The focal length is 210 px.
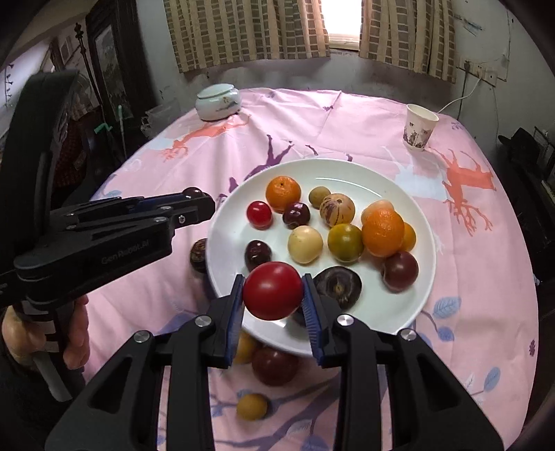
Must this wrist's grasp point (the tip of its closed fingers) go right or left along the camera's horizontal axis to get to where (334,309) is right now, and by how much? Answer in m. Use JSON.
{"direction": "right", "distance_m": 0.025}

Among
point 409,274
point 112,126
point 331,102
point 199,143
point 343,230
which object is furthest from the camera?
point 112,126

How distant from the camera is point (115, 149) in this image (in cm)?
140.0

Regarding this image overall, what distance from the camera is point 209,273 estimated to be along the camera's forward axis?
19.8 centimetres

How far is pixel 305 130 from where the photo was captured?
0.42m

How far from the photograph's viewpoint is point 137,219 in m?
0.09

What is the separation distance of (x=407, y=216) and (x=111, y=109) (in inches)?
81.05

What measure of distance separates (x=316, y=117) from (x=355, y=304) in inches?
17.14

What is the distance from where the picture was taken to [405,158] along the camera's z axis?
12.94 inches

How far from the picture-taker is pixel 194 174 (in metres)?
0.37

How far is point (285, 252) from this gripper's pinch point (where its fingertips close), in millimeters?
110

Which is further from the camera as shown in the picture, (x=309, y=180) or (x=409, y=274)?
(x=309, y=180)

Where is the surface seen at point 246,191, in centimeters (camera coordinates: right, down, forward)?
(-3.7, -4.7, 27.7)

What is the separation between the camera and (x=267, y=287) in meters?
0.10

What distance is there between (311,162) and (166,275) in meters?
0.25

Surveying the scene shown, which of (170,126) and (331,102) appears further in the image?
(170,126)

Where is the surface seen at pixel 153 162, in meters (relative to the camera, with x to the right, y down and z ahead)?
(-0.282, -0.149, 0.424)

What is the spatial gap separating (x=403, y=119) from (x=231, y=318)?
1.916 feet

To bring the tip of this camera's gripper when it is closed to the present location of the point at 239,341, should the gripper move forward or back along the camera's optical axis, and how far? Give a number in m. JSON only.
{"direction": "forward", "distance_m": 0.032}

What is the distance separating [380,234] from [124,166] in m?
0.57

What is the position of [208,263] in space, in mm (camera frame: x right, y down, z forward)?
(-67, 37, 205)

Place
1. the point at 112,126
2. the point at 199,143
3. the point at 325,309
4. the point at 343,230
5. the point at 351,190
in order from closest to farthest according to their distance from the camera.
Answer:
the point at 325,309 → the point at 343,230 → the point at 351,190 → the point at 199,143 → the point at 112,126

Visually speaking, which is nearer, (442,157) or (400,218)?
(400,218)

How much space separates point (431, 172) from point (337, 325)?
36.2 centimetres

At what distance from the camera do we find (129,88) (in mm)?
1049

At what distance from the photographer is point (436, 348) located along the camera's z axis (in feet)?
0.47

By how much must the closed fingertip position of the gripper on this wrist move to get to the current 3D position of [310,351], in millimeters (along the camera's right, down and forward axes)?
(27, 61, 16)
